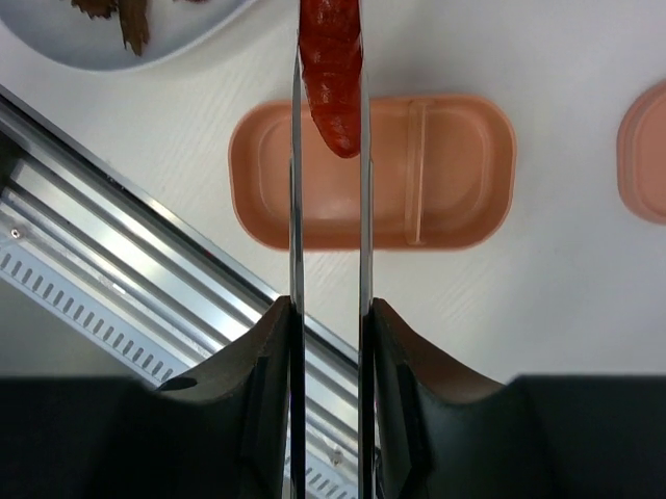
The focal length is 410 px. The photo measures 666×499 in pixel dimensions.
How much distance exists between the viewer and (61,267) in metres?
0.355

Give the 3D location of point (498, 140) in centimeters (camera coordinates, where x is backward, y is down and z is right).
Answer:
(-27.4, -7.7, 10.9)

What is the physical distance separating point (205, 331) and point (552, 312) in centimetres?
29.6

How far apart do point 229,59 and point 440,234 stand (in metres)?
0.202

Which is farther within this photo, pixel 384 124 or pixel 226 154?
pixel 226 154

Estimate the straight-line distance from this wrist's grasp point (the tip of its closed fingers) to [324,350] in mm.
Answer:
224

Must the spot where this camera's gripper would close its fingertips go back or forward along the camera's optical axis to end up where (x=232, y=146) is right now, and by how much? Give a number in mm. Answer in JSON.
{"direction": "forward", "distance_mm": 121}

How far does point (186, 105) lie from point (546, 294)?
0.320m

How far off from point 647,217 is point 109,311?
0.446 meters

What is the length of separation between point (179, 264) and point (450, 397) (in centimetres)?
33.9

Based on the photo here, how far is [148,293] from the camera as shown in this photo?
357mm

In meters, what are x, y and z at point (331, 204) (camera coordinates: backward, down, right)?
(-0.315, -0.038, -0.004)

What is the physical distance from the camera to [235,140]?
0.893ft

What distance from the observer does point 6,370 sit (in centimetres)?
39.3

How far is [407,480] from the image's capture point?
62mm

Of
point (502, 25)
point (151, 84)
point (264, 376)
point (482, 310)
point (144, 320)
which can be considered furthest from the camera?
point (144, 320)

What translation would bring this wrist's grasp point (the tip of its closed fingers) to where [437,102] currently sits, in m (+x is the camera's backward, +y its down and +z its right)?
(-0.111, -0.117, 0.066)

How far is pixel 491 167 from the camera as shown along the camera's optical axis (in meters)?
0.291

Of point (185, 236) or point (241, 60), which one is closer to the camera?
point (241, 60)

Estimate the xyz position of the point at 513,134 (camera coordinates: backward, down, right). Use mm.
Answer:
(-254, -75, 111)

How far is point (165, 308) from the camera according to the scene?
0.360 metres

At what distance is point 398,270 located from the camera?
332 mm

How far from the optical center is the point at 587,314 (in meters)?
0.330

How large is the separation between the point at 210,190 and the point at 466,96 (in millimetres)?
201

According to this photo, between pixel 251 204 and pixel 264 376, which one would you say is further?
pixel 251 204

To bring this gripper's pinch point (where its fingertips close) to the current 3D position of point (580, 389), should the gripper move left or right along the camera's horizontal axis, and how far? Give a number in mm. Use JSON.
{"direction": "right", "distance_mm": 22}

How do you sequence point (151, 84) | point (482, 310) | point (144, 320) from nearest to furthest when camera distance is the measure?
point (151, 84), point (482, 310), point (144, 320)
